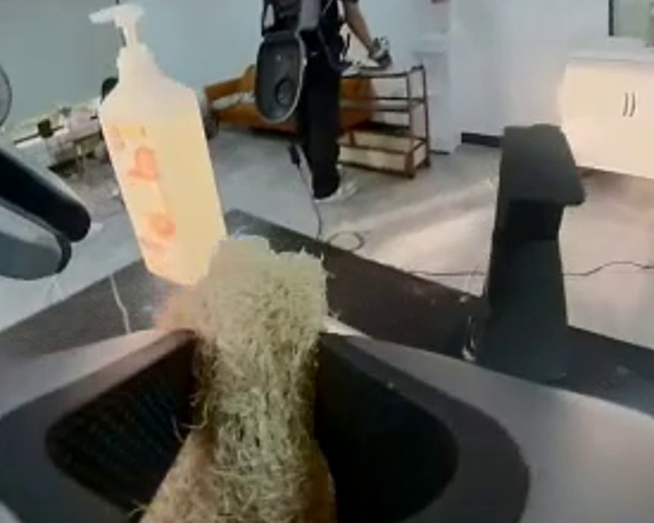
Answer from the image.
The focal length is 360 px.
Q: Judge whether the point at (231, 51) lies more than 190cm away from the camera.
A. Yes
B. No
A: A
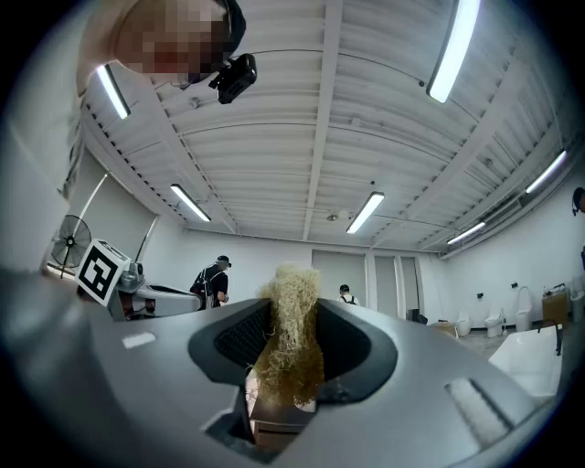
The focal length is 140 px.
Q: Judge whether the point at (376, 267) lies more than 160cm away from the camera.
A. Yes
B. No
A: A
